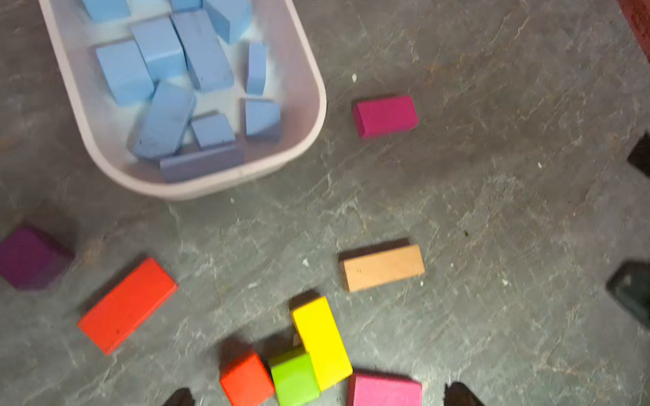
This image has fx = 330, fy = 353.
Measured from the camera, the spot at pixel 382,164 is 33 centimetres away.
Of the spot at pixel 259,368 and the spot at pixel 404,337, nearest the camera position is the spot at pixel 259,368.
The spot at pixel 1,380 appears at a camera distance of 22 centimetres.
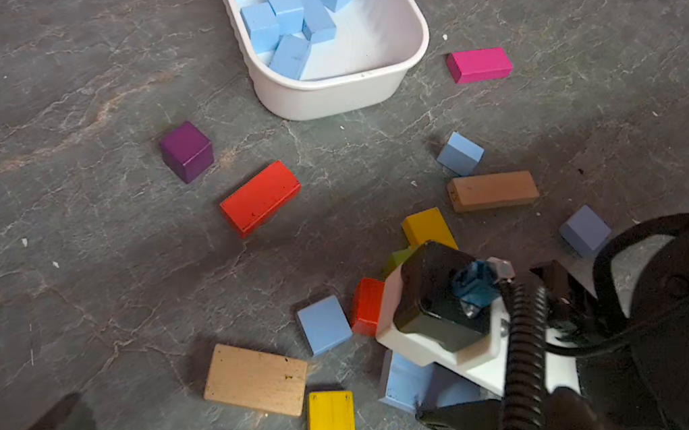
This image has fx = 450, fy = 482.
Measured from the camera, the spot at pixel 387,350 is 34 centimetres away.
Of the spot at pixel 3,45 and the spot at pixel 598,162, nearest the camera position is the spot at pixel 3,45.
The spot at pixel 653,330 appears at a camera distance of 14 centimetres.
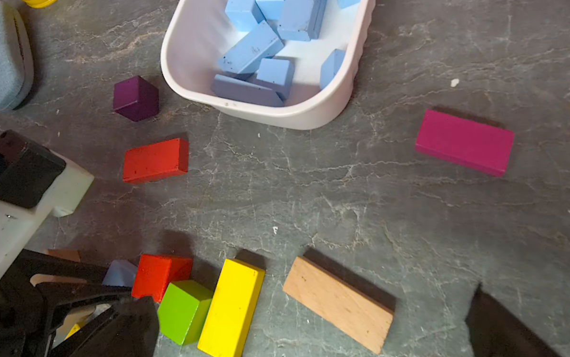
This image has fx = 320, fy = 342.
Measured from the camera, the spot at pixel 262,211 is 28 centimetres away.
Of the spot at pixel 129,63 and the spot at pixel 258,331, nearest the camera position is the spot at pixel 258,331.
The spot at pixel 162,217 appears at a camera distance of 31 centimetres.
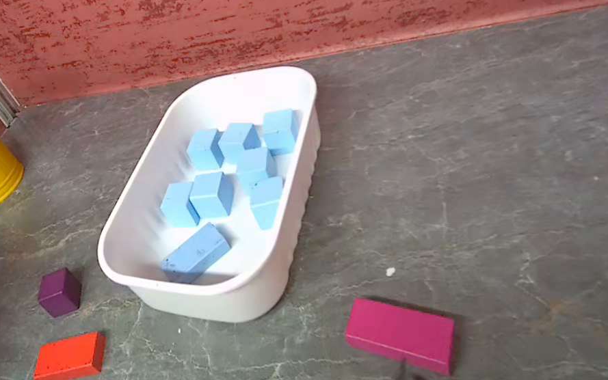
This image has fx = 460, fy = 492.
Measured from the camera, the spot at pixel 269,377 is 34 centimetres away.
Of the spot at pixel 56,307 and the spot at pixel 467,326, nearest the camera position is the spot at pixel 467,326.
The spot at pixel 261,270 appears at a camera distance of 33 centimetres.
